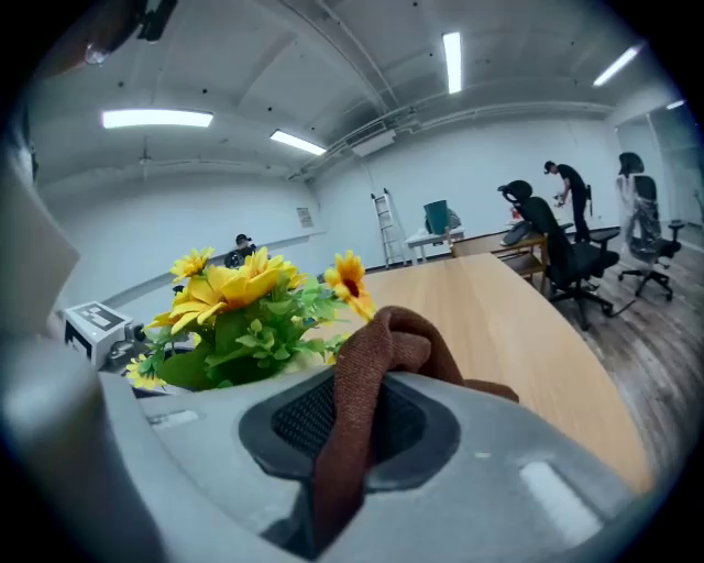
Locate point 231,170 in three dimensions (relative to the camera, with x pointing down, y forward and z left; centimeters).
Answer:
(-225.8, 253.4, 247.8)

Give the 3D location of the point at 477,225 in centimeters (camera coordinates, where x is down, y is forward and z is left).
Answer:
(-120.7, 297.2, -266.2)

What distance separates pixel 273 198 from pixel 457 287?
13.768ft

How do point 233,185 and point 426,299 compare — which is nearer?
point 426,299

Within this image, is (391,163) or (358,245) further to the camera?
(358,245)

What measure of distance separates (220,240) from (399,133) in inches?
173.74

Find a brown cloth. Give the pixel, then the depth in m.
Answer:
[385, 341], 0.084 m

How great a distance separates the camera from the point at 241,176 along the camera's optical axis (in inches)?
107.80

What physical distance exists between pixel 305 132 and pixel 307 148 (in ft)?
2.043

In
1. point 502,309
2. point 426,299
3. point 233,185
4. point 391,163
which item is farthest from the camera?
point 391,163

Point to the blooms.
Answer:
(238, 279)

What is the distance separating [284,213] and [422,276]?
13.151 ft

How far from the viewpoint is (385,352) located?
0.083 metres

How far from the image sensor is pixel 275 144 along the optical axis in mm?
2586

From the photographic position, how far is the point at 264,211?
10.522 ft

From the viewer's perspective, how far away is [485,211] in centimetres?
279.0

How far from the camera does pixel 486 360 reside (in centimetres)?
14.4

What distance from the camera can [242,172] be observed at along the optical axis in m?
2.741

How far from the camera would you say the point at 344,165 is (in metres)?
3.901
